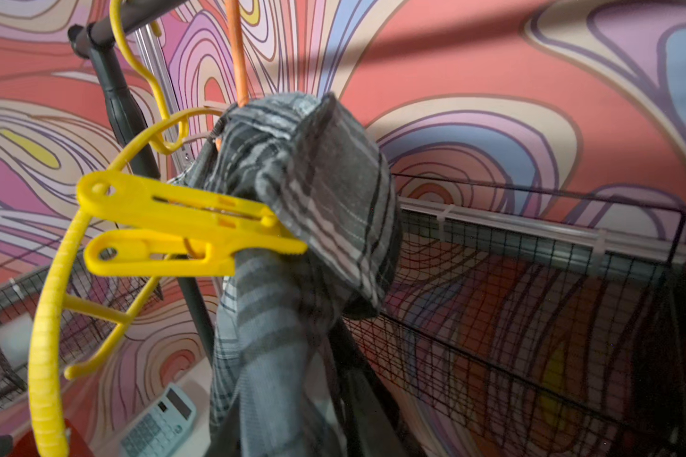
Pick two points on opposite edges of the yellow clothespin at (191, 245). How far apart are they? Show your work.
Physical size: about 2.1 cm
Endpoints: (191, 276), (192, 188)
Size in the image = sqrt((192 - 191)^2 + (276 - 188)^2) = 88 px
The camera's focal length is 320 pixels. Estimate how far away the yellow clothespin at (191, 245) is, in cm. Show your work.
Distance = focal length * physical size / size in the image = 320 * 2.1 / 88 = 7.6 cm
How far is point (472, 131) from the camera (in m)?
0.351
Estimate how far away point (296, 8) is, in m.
0.450
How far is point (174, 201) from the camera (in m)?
0.077
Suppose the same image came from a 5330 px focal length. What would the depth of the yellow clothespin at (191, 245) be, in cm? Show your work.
Distance = focal length * physical size / size in the image = 5330 * 2.1 / 88 = 127.2 cm
